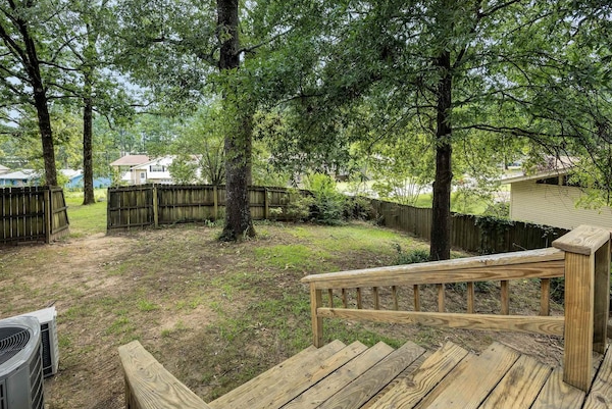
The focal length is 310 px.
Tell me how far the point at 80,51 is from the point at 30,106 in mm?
2899

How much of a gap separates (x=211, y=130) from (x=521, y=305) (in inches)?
230

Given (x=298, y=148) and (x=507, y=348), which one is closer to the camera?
(x=507, y=348)

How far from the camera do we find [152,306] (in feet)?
13.1

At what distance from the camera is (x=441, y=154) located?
209 inches

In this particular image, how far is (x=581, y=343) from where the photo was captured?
1.29 m

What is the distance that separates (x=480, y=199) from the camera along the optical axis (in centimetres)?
1027

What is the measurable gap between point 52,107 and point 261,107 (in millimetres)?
10925

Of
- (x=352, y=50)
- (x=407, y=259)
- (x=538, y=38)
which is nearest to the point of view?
(x=352, y=50)

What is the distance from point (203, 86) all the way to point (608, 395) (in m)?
7.06

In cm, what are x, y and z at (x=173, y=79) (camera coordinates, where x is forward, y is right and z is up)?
(637, -273, 259)

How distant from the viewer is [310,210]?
1145cm

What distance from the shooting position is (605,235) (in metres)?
1.44

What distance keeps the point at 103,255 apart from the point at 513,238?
31.1 ft

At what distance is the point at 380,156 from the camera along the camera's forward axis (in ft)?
31.2

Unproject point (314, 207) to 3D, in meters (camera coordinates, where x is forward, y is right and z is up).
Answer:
(11.52, 0.31, -0.11)

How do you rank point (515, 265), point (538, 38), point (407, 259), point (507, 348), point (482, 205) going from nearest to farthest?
point (515, 265) → point (507, 348) → point (538, 38) → point (407, 259) → point (482, 205)

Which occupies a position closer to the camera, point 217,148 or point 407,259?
point 407,259

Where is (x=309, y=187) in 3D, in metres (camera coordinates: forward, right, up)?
(11.72, 0.13, 0.65)

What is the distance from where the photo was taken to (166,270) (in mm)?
5389

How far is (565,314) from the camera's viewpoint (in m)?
1.31

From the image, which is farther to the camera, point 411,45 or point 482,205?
point 482,205

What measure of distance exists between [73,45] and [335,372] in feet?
34.8
